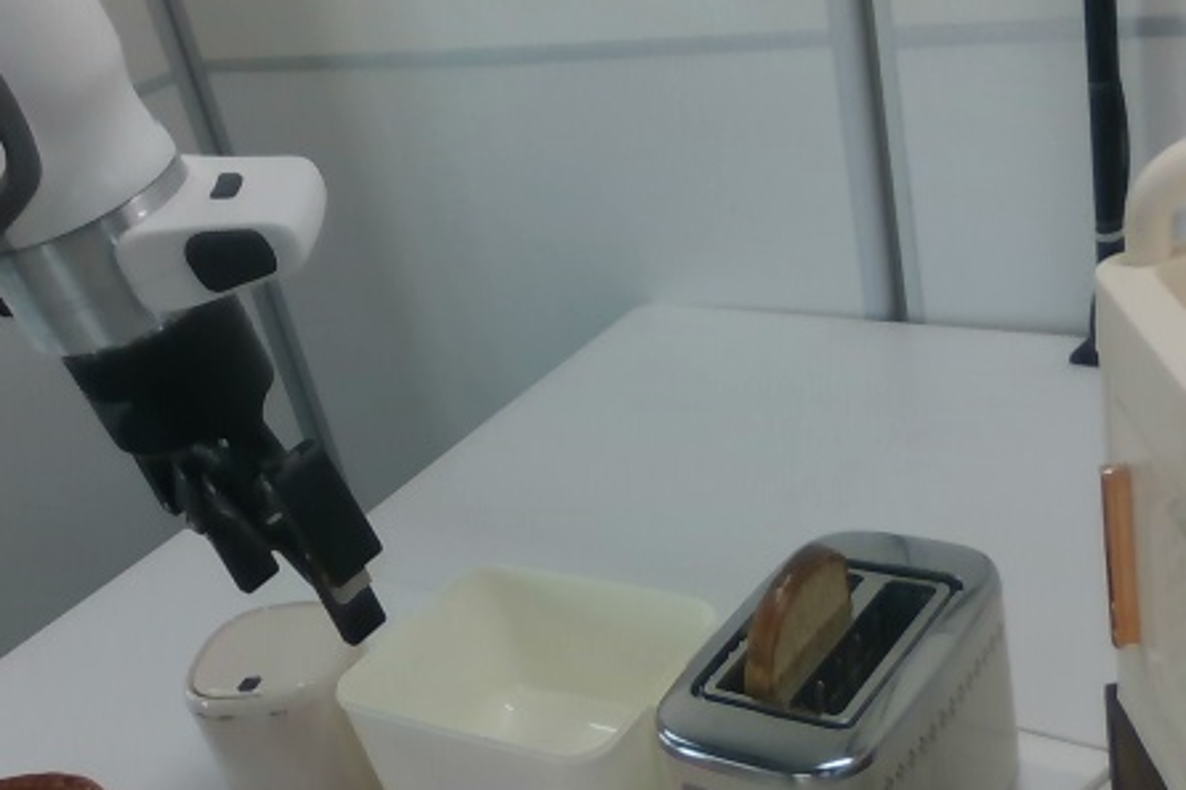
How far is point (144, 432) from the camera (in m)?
0.66
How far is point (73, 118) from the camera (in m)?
0.58
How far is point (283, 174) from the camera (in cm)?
63.1
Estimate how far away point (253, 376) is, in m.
0.67
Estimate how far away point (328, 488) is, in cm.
66.2
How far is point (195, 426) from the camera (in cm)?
65.5
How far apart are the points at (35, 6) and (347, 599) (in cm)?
26.3
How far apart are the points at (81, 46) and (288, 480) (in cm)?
17.7
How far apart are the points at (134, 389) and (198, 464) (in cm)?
6.5
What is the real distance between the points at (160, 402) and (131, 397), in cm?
1.2
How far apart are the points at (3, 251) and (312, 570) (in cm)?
17.6
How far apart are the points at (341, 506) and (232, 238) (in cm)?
11.9
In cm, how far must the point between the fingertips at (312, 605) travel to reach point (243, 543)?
5.0
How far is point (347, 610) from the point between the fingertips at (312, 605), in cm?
5.8
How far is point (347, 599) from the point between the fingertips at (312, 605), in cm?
6.3
